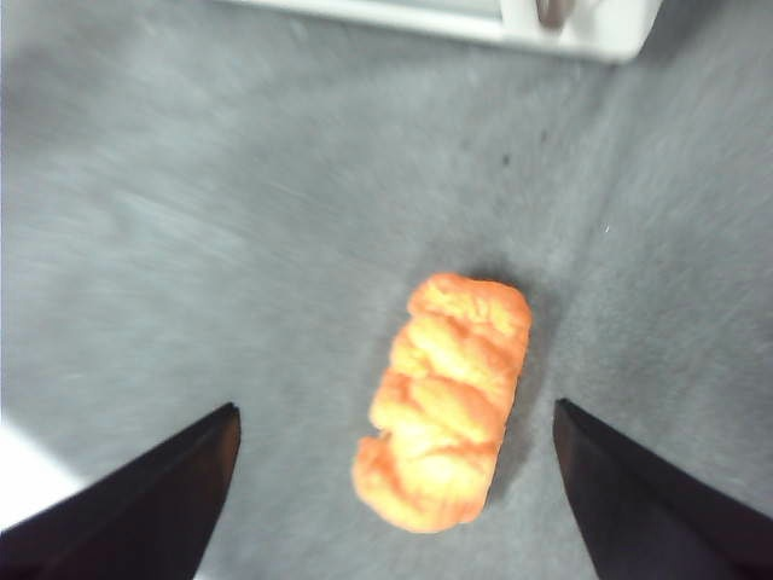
Input: Find the left/right offset of the bread at (445,399) relative to the tips of the gripper.
Output: 1.9 centimetres to the right
Input: How far to go forward till I'm level with the bread at (445,399)?
(A) 5.2 centimetres
(B) 8.4 centimetres
Output: B
